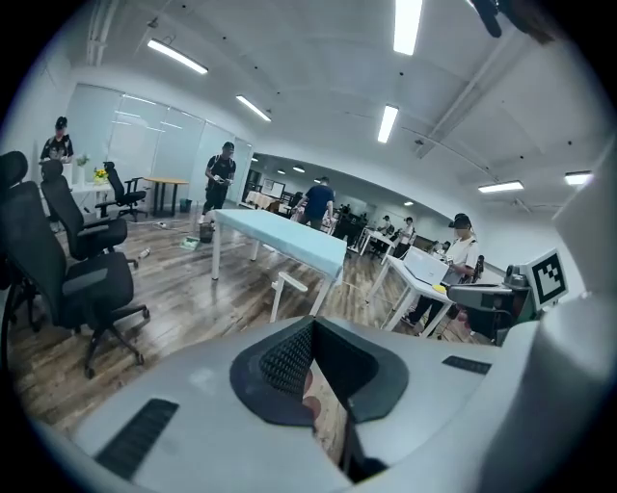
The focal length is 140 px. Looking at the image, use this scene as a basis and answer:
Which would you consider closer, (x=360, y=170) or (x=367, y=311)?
(x=367, y=311)

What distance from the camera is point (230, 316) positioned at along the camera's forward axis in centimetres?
107.7

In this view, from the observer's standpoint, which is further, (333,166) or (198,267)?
(333,166)

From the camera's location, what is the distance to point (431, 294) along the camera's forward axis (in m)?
1.05

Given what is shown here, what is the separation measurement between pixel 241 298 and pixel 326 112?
4922 mm

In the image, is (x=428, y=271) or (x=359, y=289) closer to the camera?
(x=428, y=271)

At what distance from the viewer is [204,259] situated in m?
1.61

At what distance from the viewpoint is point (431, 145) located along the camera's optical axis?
2.41 meters

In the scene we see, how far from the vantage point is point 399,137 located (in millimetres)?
3042

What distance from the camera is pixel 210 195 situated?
7.398ft

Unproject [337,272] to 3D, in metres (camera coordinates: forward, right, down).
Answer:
(0.963, 0.179, 0.171)

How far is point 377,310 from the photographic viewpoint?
6.108 ft

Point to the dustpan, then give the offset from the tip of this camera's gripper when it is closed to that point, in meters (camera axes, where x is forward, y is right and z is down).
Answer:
(294, 282), offset (0.372, -0.065, 0.068)

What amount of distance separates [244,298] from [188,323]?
56.3 centimetres

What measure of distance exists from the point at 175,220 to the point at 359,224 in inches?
147.71

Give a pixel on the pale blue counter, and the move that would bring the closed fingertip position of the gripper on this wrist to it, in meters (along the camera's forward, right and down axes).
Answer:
(281,239), offset (0.925, -0.226, -0.107)

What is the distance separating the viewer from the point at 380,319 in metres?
1.69

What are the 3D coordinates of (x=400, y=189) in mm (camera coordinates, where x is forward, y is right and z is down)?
(3490, 2444, -1582)

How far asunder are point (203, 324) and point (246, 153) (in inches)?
207.73
